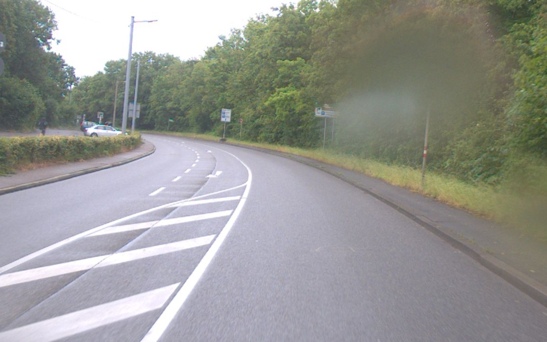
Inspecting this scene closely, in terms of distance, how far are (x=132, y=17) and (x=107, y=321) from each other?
5238 centimetres

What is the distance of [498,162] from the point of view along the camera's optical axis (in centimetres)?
2184

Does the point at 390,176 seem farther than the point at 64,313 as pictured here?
Yes

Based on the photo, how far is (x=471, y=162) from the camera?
22161mm

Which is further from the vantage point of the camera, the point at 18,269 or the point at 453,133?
the point at 453,133

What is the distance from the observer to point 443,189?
1904cm

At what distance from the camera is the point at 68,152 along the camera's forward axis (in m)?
32.4

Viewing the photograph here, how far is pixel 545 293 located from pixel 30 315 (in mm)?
4721

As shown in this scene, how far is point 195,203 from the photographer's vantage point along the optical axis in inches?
716

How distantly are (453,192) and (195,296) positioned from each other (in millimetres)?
11501

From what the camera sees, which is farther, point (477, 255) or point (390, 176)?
point (390, 176)

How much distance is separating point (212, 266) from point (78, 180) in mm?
15824

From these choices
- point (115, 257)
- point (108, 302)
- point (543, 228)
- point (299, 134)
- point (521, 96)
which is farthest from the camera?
point (299, 134)

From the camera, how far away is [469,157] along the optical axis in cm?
2303

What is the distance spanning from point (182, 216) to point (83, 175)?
12492 mm

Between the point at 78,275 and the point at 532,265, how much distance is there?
5.08 metres

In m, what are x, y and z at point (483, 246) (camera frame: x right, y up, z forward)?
(2.76, -0.95, 10.39)

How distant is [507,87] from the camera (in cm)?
2614

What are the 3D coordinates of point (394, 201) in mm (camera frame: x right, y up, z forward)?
(2751, -672, 18055)

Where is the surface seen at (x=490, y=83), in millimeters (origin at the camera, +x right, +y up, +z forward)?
(6815, 2605, 24569)

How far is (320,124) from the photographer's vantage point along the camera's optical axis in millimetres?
62392

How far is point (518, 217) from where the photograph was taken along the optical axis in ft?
43.4

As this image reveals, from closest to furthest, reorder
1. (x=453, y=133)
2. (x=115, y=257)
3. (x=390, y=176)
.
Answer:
(x=115, y=257)
(x=453, y=133)
(x=390, y=176)
